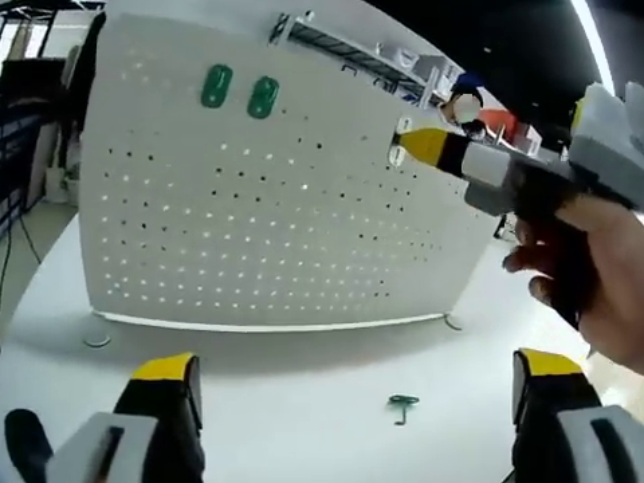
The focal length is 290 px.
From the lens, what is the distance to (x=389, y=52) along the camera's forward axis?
2.296m

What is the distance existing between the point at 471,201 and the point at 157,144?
0.288m

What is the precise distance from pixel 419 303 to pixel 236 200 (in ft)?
1.358

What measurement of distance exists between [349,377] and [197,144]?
0.361 meters

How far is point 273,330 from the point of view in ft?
1.386

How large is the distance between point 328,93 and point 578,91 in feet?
13.409

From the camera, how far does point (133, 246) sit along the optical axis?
282 mm

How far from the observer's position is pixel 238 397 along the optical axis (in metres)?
0.296

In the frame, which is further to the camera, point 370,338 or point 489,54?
point 489,54

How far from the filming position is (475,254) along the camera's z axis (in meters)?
0.543

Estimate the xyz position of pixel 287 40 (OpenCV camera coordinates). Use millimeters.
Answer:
(-393, -1925, 2239)

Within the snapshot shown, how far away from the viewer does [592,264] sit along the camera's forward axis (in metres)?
0.108

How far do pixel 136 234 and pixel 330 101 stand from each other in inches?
10.58

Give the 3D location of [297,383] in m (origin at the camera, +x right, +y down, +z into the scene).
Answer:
(-0.037, 0.190, 0.347)

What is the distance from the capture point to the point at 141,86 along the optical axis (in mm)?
207

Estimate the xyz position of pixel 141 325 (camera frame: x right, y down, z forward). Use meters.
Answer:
(-0.258, 0.121, 0.330)

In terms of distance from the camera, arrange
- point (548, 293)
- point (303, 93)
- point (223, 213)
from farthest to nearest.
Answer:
1. point (223, 213)
2. point (303, 93)
3. point (548, 293)

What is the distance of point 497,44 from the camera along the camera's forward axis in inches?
85.22

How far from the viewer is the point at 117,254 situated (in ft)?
0.910

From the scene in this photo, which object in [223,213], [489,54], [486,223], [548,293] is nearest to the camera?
[548,293]

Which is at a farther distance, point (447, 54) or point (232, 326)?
point (447, 54)

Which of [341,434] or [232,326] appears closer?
[341,434]

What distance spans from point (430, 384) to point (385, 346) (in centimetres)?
10.4
